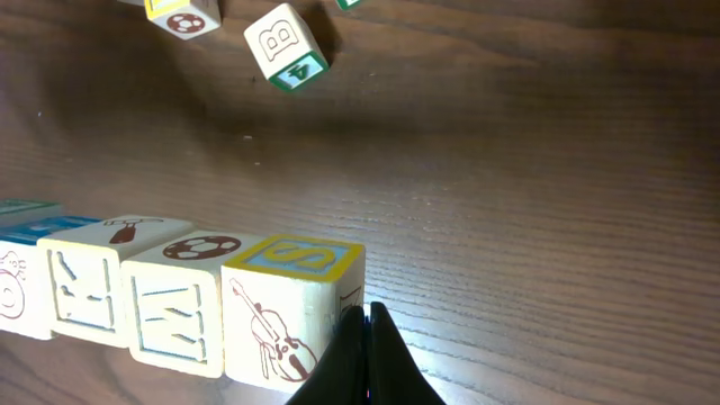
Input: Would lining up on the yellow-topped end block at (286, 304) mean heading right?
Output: no
